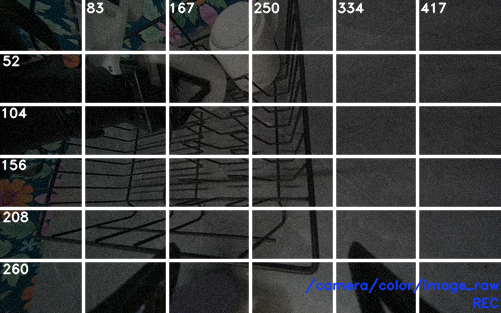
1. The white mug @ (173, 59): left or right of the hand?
Left
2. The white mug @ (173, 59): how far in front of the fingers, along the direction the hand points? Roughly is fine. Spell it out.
One hundred sixty-nine millimetres
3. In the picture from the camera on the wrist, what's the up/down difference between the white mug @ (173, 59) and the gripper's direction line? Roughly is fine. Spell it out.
Up: eighty-seven millimetres
